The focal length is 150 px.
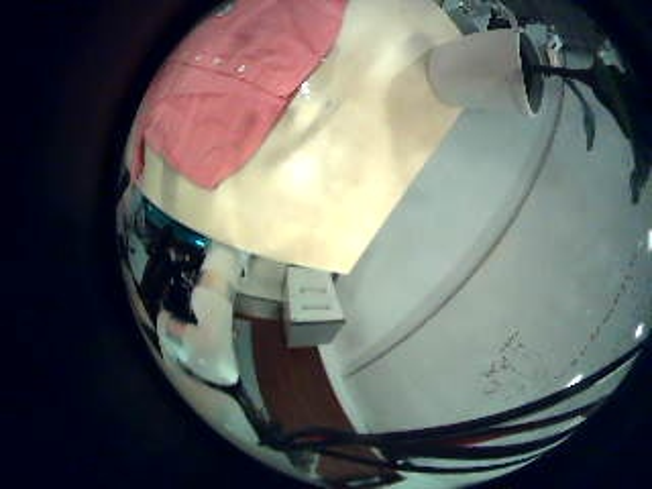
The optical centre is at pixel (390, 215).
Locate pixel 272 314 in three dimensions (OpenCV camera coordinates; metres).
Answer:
(-1.350, 1.124, 1.235)

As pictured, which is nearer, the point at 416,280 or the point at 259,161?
the point at 259,161

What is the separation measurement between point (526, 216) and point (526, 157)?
0.295 m

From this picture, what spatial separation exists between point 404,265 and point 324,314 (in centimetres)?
68.3

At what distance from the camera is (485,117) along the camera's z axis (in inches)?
29.21

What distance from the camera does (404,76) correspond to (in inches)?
9.52

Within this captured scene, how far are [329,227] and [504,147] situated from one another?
34.40 inches

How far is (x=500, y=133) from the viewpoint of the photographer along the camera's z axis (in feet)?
2.177

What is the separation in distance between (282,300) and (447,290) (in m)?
1.811

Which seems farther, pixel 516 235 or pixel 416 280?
pixel 416 280

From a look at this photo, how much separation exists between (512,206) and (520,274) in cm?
28.7

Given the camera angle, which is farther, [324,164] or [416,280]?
[416,280]

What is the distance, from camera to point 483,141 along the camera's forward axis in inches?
28.59

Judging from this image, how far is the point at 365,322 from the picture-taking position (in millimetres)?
931

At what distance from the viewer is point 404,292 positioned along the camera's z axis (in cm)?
81.3

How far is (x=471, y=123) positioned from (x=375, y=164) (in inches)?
34.41

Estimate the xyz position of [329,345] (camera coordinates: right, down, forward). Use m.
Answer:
(-0.581, 1.212, 1.082)

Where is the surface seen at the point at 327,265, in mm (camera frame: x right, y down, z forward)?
(-177, 138, 389)

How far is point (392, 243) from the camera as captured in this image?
3.240 feet

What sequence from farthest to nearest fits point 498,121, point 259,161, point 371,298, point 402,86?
point 371,298, point 498,121, point 402,86, point 259,161

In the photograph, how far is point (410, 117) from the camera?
297 millimetres

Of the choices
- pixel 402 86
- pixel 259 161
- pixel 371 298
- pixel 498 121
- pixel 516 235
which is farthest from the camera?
pixel 371 298

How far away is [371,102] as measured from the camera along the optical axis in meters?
0.248
